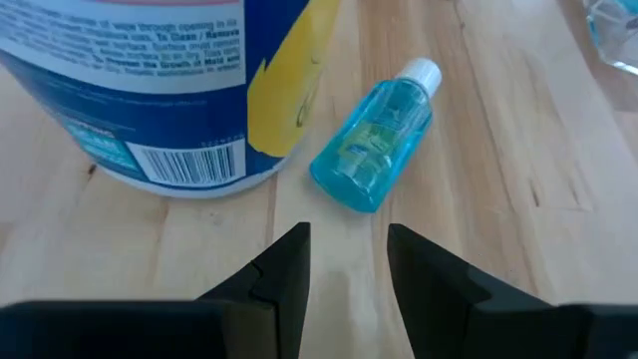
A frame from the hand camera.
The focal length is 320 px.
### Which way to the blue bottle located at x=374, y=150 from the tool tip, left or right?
right

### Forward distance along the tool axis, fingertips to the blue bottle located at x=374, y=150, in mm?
42

